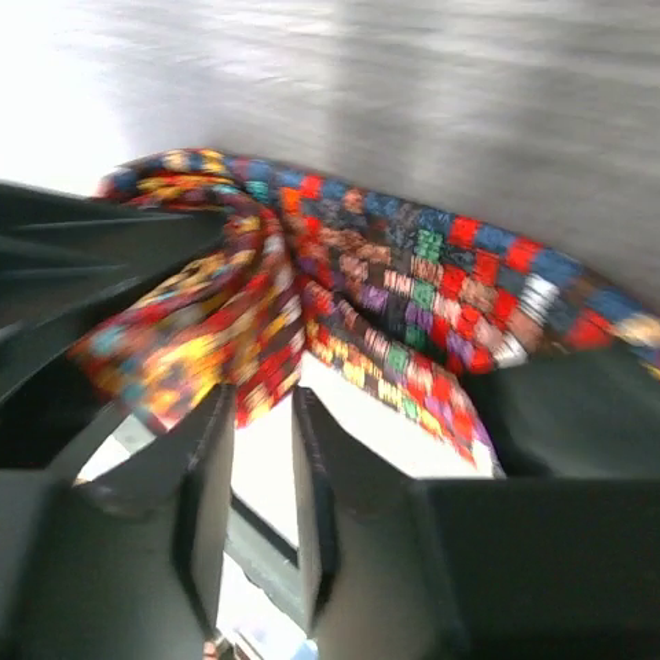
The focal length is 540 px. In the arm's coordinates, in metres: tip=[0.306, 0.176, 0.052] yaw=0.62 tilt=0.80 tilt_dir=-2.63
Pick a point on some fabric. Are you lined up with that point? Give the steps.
Fabric: pixel (392, 288)
Going straight down, the gripper lands at: (339, 333)
Gap right in the image ≈ 0.012 m
Gap up in the image ≈ 0.024 m
Image right, in the arm's axes = (cos(yaw), sin(yaw)) = (cos(0.62), sin(0.62)) = (0.814, 0.581)
Image up, in the arm's axes = (-sin(yaw), cos(yaw)) = (-0.581, 0.814)
Move = gap right × image right + gap up × image up = 0.012 × (0.814, 0.581) + 0.024 × (-0.581, 0.814) = (-0.004, 0.027) m
Goal = tip + move = (0.306, 0.176) + (-0.004, 0.027) = (0.302, 0.203) m
Length of the move = √((-0.004)² + 0.027²) = 0.027 m
Lined up (within 0.02 m)? 0.027 ≥ 0.02, so no
